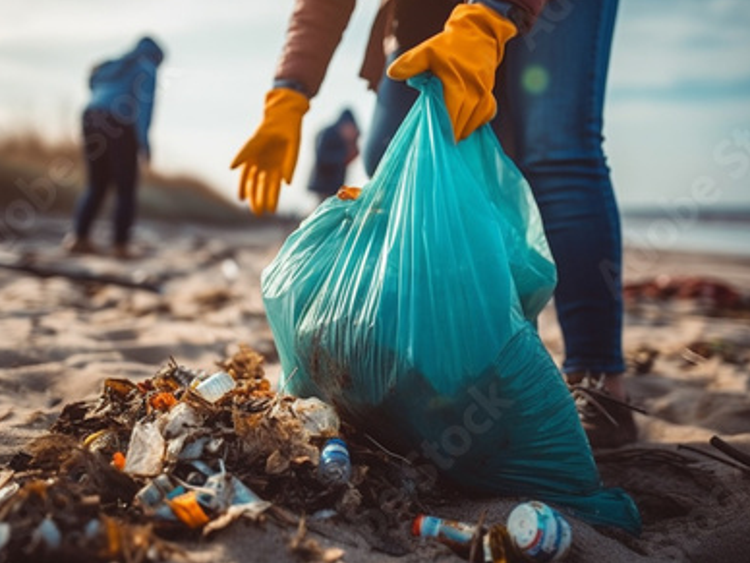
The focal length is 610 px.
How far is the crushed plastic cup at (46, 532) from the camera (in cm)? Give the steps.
Endpoints: (47, 516), (47, 547)
True size ≈ 3.6 cm
Size in the image = 547 − 516 = 31 px
Depth = focal length × true size ÷ size in the image = 610 × 3.6 ÷ 31 = 70.8 cm
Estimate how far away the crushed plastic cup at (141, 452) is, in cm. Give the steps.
Endpoints: (144, 422), (144, 477)
True size ≈ 8.2 cm
Size in the image = 477 − 422 = 55 px
Depth = focal length × true size ÷ size in the image = 610 × 8.2 ÷ 55 = 90.9 cm
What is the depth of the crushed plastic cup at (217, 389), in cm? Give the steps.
Endpoints: (198, 396), (232, 376)
True size ≈ 6.7 cm
Size in the image = √((232 − 198)² + (396 − 376)²) = 39 px
Depth = focal length × true size ÷ size in the image = 610 × 6.7 ÷ 39 = 104.8 cm
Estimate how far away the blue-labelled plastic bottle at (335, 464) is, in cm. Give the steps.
Endpoints: (335, 437), (335, 485)
True size ≈ 7.4 cm
Size in the image = 485 − 437 = 48 px
Depth = focal length × true size ÷ size in the image = 610 × 7.4 ÷ 48 = 94.0 cm
